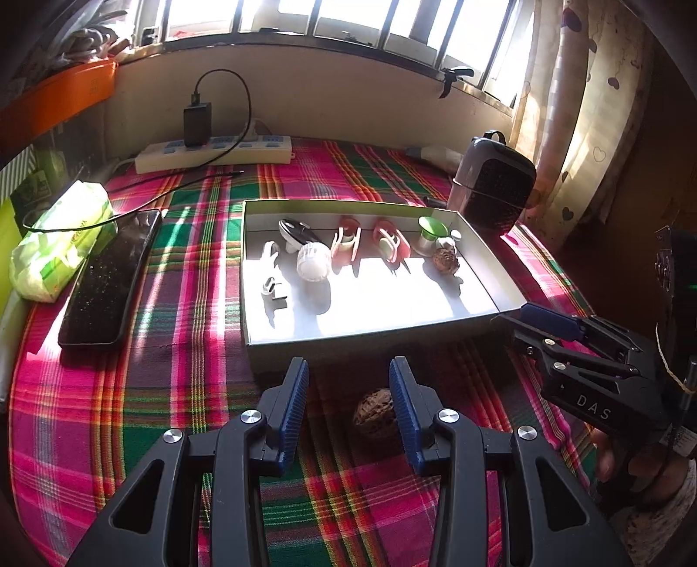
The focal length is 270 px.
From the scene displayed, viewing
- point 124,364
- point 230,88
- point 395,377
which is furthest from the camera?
point 230,88

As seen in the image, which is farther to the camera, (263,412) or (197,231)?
(197,231)

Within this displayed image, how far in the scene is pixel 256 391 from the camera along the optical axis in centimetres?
15.2

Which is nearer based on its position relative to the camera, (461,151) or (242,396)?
(242,396)

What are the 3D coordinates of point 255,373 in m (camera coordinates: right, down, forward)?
(-0.058, 0.048, 0.157)

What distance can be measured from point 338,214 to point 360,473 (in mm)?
221

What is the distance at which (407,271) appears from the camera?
0.26m

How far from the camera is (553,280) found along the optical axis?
0.34 meters

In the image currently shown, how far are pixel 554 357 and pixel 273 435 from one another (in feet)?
0.47

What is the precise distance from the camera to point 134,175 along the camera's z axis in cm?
28.6

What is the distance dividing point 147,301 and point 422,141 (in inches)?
24.13

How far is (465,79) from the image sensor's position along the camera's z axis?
17.24 inches

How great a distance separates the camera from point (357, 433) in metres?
0.15

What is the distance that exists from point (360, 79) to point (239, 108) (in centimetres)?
23.7

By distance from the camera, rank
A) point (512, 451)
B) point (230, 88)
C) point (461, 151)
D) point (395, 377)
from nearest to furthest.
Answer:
point (512, 451) < point (395, 377) < point (230, 88) < point (461, 151)

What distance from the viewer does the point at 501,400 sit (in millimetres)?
183

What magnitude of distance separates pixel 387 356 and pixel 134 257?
22.6cm

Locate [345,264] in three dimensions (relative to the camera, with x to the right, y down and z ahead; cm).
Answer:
(-0.2, -2.8, 23.9)

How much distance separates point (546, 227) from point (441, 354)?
2.970 feet

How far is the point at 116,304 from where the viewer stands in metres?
0.15

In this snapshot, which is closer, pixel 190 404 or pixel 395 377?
pixel 395 377

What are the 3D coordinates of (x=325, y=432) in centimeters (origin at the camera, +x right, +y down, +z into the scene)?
(-1.4, 8.1, 14.6)

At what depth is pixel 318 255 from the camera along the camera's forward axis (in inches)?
8.01
